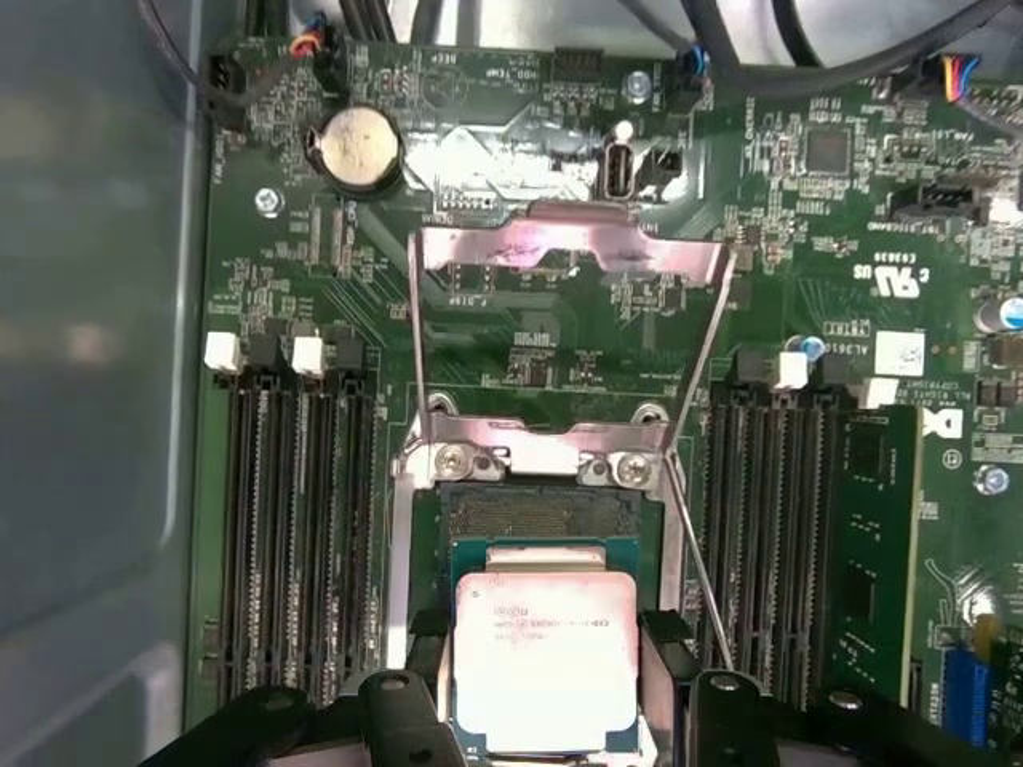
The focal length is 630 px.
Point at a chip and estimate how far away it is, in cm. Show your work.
Location: (825, 143)
Edge pixels: (827, 130), (827, 173)
Size in the image = 173 - 130 = 43 px
True size ≈ 1.2 cm
Distance = focal length × true size / size in the image = 630 × 1.2 / 43 = 17.6 cm
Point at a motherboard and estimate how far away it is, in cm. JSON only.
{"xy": [563, 262], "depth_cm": 16.7}
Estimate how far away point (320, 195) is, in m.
0.166
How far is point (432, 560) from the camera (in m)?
0.166
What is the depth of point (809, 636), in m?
0.166
